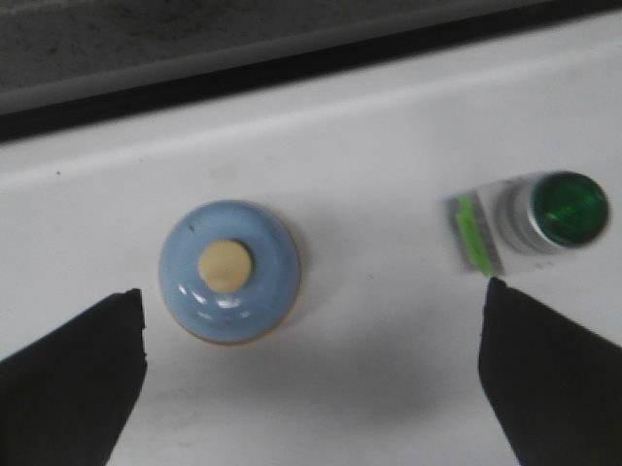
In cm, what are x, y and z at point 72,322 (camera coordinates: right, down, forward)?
(-4.2, 2.0, 8.4)

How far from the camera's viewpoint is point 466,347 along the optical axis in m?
0.228

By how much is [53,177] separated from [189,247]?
0.285 ft

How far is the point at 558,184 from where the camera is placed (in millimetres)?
162

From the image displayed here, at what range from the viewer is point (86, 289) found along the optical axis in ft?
0.716

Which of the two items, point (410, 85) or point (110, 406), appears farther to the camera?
point (410, 85)

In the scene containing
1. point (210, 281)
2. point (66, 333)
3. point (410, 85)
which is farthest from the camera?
point (410, 85)

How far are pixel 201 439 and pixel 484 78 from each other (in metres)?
0.226

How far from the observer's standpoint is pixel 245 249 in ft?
0.612

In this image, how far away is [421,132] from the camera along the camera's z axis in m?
0.248

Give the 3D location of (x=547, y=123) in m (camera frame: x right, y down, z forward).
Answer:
(0.125, -0.046, 0.254)

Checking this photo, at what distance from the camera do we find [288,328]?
0.732ft

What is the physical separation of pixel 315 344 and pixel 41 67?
0.157 metres

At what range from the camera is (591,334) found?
78 mm

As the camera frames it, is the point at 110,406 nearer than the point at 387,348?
Yes

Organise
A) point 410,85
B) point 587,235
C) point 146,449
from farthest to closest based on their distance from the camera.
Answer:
point 410,85, point 146,449, point 587,235

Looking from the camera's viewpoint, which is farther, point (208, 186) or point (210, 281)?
point (208, 186)

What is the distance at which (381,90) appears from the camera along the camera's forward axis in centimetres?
25.1

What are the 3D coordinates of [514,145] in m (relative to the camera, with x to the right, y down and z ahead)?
(0.106, -0.035, 0.250)

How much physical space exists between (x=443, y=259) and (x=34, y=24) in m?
0.192

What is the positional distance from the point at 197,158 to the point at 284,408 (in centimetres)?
12.4

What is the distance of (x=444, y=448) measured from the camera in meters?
0.217

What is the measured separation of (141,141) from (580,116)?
22.9 cm
